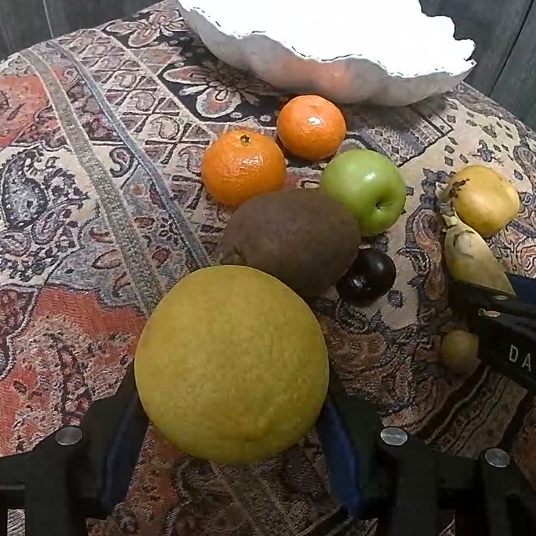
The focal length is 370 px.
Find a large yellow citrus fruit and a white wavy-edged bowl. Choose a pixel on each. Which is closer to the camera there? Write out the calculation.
Large yellow citrus fruit: at (233, 351), depth: about 8.2 cm
White wavy-edged bowl: at (309, 31), depth: about 33.6 cm
Compare the depths: 8.2 < 33.6
Answer: large yellow citrus fruit
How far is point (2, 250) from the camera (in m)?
0.18
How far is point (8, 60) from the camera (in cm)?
31.3
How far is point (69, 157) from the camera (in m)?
0.23
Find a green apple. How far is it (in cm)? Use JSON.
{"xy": [365, 181], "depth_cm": 17.2}
